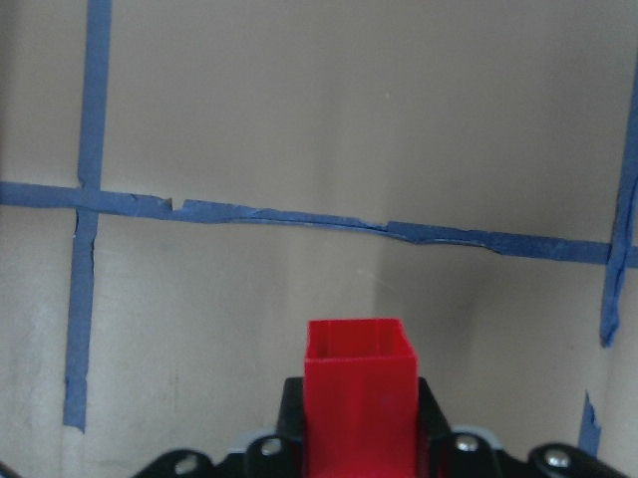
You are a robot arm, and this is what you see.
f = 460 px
Looking through the camera, pixel (77, 307) is about 206 mm away.
The vector from pixel (412, 122) to pixel (290, 334) has a length of 108 mm.
The distance from the camera to pixel (360, 148) comes out to 202 mm.
Along the camera's viewing axis, pixel (133, 111) is 199 mm out.
From the lens, pixel (425, 302) is about 209 mm away.
The camera is separated from pixel (290, 334) by 209 mm.
